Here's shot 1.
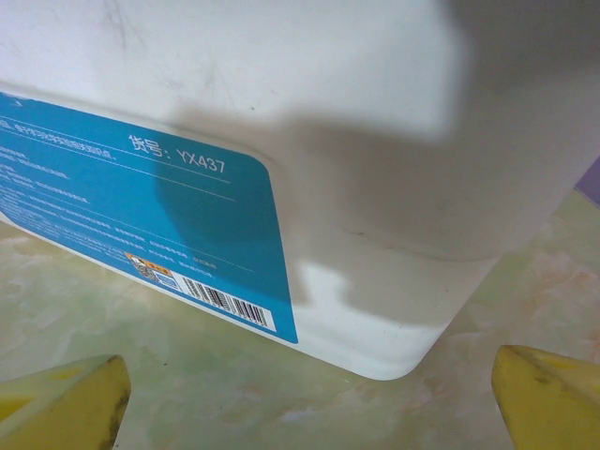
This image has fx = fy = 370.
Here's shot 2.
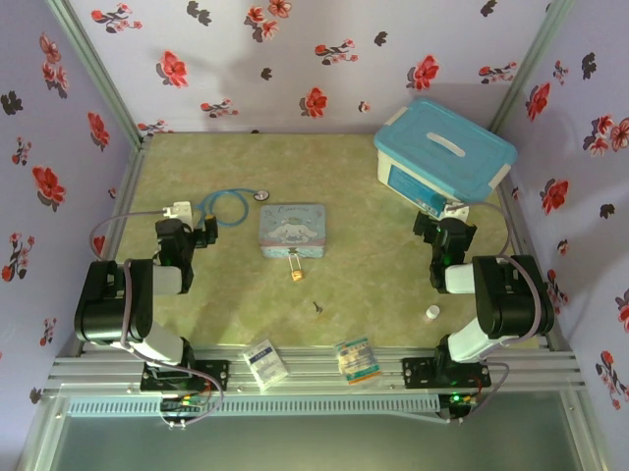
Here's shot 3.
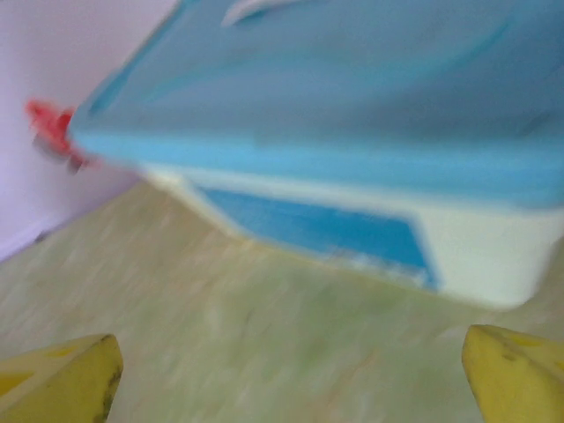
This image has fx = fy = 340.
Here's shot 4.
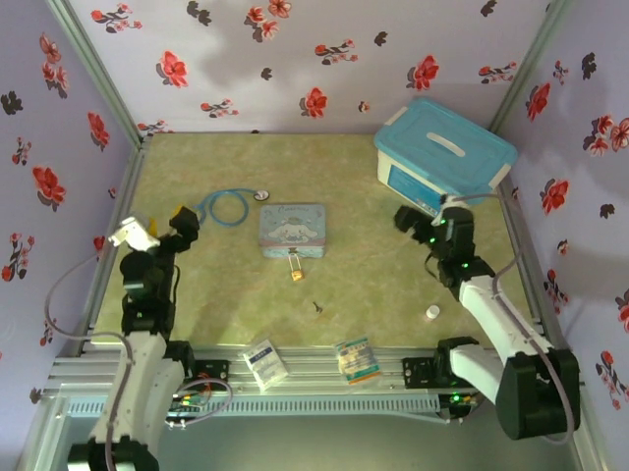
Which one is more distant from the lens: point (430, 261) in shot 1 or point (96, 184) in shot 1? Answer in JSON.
{"estimate": "point (96, 184) in shot 1"}
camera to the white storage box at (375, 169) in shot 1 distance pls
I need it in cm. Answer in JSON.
{"estimate_cm": 6.1}
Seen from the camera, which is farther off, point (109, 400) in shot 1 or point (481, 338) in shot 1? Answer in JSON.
{"estimate": "point (481, 338) in shot 1"}
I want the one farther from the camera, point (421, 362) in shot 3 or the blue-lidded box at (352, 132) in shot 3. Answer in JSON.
{"estimate": "point (421, 362) in shot 3"}
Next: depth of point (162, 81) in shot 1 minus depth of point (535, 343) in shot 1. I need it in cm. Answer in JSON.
{"estimate_cm": -10.2}
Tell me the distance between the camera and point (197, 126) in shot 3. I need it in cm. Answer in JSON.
{"estimate_cm": 15.6}
